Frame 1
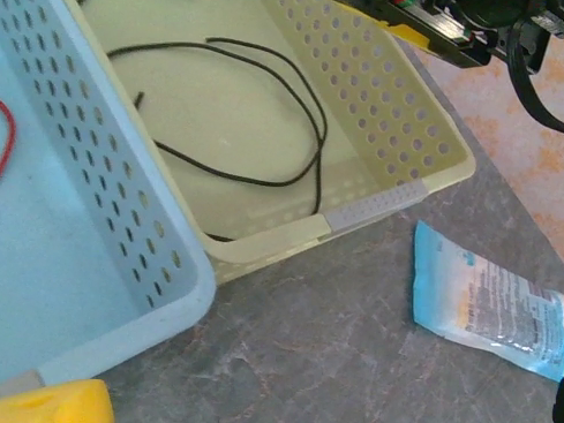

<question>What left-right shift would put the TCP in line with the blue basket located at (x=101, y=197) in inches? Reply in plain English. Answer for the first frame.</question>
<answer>4.5 inches left.</answer>
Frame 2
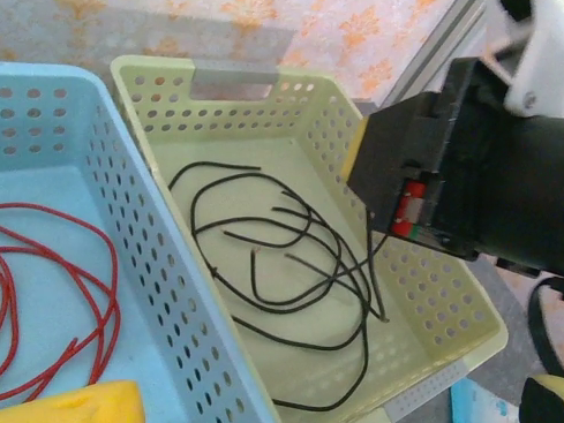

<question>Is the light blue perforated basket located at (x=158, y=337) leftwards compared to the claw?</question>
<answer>Yes</answer>
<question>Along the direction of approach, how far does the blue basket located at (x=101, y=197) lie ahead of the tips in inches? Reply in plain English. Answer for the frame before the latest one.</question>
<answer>Around 5.5 inches to go.</answer>
